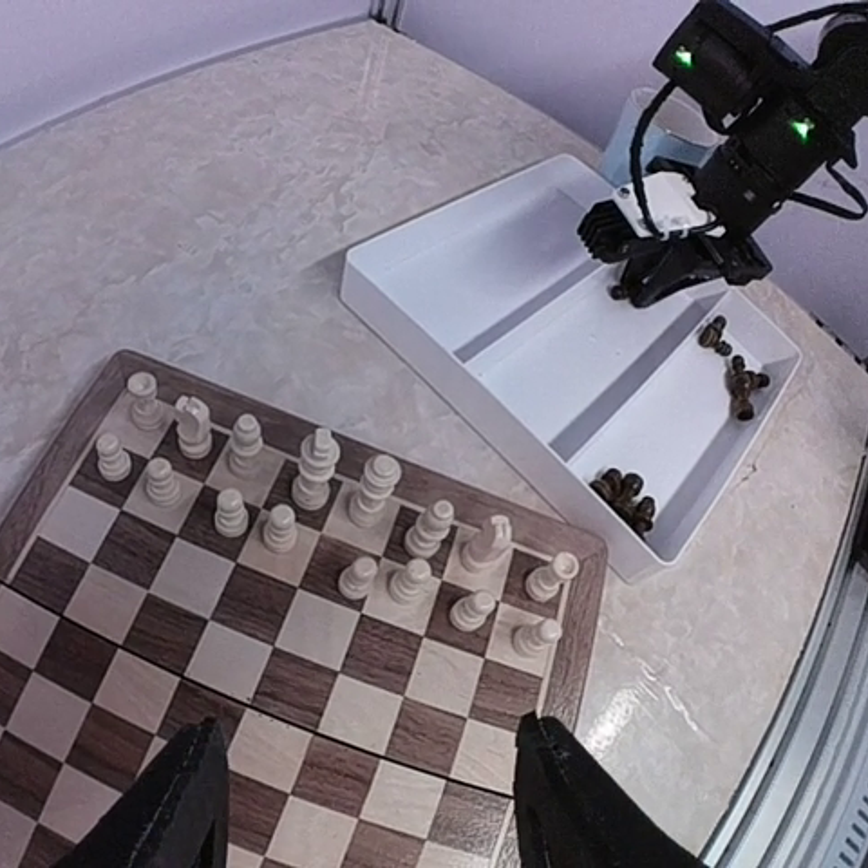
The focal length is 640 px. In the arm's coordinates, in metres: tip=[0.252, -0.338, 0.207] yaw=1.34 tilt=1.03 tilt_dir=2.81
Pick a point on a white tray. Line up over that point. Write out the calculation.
White tray: pixel (579, 384)
Spot straight below the gripper: (298, 780)
Error right in the picture ≈ 0.178 m
Error up in the picture ≈ 0.236 m
Picture right, in the arm's axes = (cos(yaw), sin(yaw)) = (cos(1.34), sin(1.34)) = (0.229, 0.973)
Picture up, in the arm's axes = (-sin(yaw), cos(yaw)) = (-0.973, 0.229)
Move = error right × picture right + error up × picture up = 0.178 × (0.229, 0.973) + 0.236 × (-0.973, 0.229) = (-0.189, 0.227) m
Goal = tip + move = (0.252, -0.338) + (-0.189, 0.227) = (0.063, -0.111) m
Distance to move = √((-0.189)² + 0.227²) = 0.295 m
Already lined up (within 0.02 m)? 0.295 ≥ 0.02, so no
